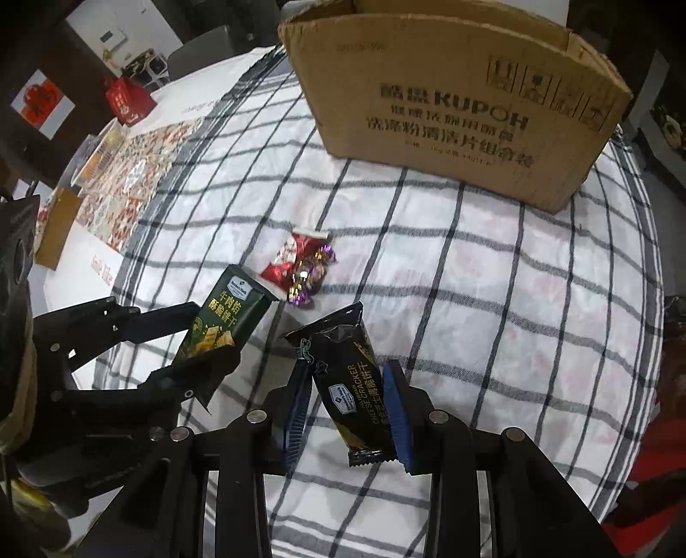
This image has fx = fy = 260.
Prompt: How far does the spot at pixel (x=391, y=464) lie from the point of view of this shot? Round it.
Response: Around 17 centimetres.

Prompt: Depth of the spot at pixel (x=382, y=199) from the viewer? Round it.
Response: I'd estimate 22 centimetres.

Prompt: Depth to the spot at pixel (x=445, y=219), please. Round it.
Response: I'd say 21 centimetres.

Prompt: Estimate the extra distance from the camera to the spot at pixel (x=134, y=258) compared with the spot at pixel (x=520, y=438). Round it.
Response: The spot at pixel (x=134, y=258) is 23 centimetres farther back.

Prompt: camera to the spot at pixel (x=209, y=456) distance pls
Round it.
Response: Around 6 centimetres.

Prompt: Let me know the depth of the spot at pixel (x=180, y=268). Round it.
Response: Roughly 26 centimetres.

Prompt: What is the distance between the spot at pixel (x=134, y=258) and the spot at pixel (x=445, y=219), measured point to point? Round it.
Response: Somewhere around 40 centimetres.

